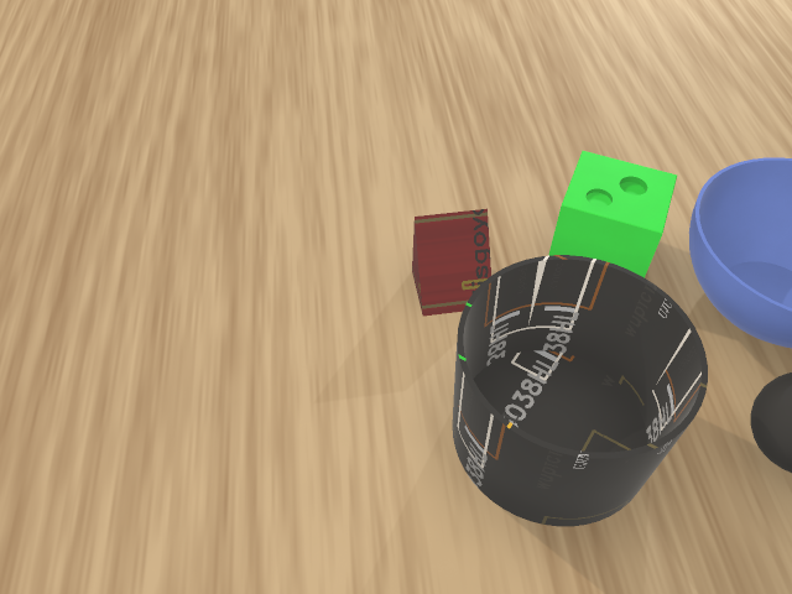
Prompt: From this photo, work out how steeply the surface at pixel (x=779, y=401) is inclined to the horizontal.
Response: 53 deg

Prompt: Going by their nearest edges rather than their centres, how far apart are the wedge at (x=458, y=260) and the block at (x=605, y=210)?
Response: 44 mm

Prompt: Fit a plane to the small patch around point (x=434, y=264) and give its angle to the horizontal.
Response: 52 deg

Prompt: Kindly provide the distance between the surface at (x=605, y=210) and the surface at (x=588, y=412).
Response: 125 mm

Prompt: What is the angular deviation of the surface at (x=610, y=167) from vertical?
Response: 90 deg

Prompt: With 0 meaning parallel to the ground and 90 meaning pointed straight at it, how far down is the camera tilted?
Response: 51 deg

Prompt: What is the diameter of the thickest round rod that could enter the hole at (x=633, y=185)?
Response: 18 mm

